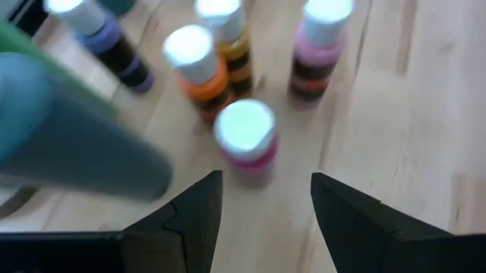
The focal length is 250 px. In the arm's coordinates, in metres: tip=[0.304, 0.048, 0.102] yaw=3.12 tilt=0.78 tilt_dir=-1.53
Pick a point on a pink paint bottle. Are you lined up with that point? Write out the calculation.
Pink paint bottle: at (320, 39)
Going straight down, the gripper lands at: (266, 212)
Gap right in the image: about 0.034 m
Gap up in the image: about 0.086 m
Image right, in the arm's axes = (cos(yaw), sin(yaw)) = (cos(3.12), sin(3.12)) = (-1.000, 0.022)
Image up, in the arm's axes = (-sin(yaw), cos(yaw)) = (-0.022, -1.000)
Move = gap right * image right + gap up * image up = 0.034 * (-1.000, 0.022) + 0.086 * (-0.022, -1.000) = (-0.036, -0.085) m
Target = tip + move = (0.304, 0.048) + (-0.036, -0.085) = (0.268, -0.037) m
Length of the move = sqrt((-0.036)^2 + (-0.085)^2) = 0.092 m
Lined up (within 0.02 m)? 0.092 >= 0.02, so no
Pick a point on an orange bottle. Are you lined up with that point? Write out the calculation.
Orange bottle: at (198, 64)
Going straight down, the gripper lands at: (266, 212)
Gap right in the image: about -0.035 m
Gap up in the image: about 0.065 m
Image right, in the arm's axes = (cos(yaw), sin(yaw)) = (cos(3.12), sin(3.12)) = (-1.000, 0.022)
Image up, in the arm's axes = (-sin(yaw), cos(yaw)) = (-0.022, -1.000)
Move = gap right * image right + gap up * image up = -0.035 * (-1.000, 0.022) + 0.065 * (-0.022, -1.000) = (0.034, -0.066) m
Target = tip + move = (0.304, 0.048) + (0.034, -0.066) = (0.338, -0.018) m
Length of the move = sqrt(0.034^2 + (-0.066)^2) = 0.074 m
Lined up (within 0.02 m)? 0.074 >= 0.02, so no
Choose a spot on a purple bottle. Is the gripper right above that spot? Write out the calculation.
Purple bottle: at (92, 22)
Going straight down, the gripper lands at: (266, 212)
Gap right in the image: about -0.116 m
Gap up in the image: about 0.115 m
Image right, in the arm's axes = (cos(yaw), sin(yaw)) = (cos(3.12), sin(3.12)) = (-1.000, 0.022)
Image up, in the arm's axes = (-sin(yaw), cos(yaw)) = (-0.022, -1.000)
Move = gap right * image right + gap up * image up = -0.116 * (-1.000, 0.022) + 0.115 * (-0.022, -1.000) = (0.113, -0.118) m
Target = tip + move = (0.304, 0.048) + (0.113, -0.118) = (0.417, -0.070) m
Length of the move = sqrt(0.113^2 + (-0.118)^2) = 0.163 m
Lined up (within 0.02 m)? 0.163 >= 0.02, so no
